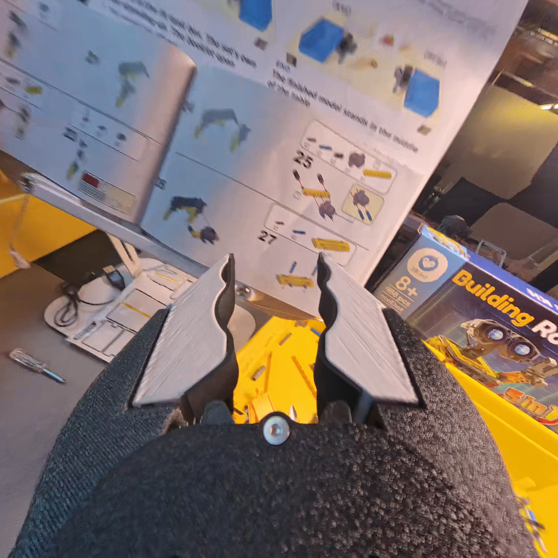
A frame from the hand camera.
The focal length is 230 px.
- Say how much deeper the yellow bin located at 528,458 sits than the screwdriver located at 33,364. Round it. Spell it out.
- eight centimetres
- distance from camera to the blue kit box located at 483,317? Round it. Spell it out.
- twenty-nine centimetres
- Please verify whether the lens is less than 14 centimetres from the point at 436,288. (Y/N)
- N
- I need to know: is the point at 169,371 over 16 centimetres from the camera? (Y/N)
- N
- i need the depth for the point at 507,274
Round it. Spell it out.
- thirty centimetres
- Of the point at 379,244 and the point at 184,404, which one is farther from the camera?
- the point at 379,244
